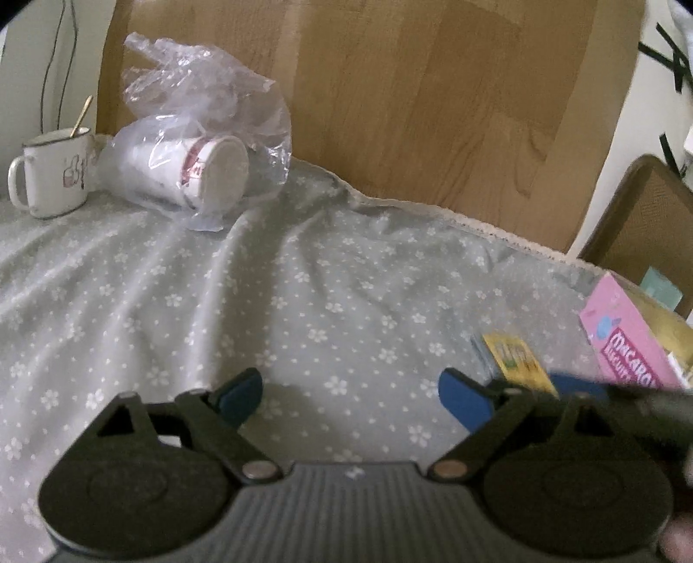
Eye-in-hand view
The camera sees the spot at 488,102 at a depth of 28.8 cm.
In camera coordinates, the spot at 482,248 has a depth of 37.9 cm.
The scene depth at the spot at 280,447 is 12.5 cm.
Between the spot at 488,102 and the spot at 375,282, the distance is 24.3 cm.
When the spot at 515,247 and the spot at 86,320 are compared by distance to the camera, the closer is the spot at 86,320.
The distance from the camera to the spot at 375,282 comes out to 25.7 cm.
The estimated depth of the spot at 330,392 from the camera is 15.7 cm.
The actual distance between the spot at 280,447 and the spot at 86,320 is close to 13.3 cm.
